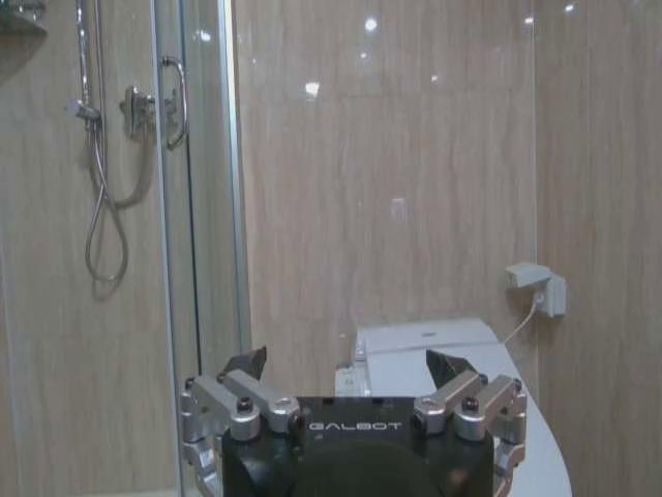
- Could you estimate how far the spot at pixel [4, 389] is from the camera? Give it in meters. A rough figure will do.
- 1.2 m
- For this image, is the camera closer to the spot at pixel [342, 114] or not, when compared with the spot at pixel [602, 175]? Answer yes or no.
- no
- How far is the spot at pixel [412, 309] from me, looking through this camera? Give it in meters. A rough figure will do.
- 1.2 m
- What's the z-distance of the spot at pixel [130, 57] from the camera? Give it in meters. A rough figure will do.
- 1.2 m
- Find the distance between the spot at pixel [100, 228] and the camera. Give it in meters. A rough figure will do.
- 1.2 m
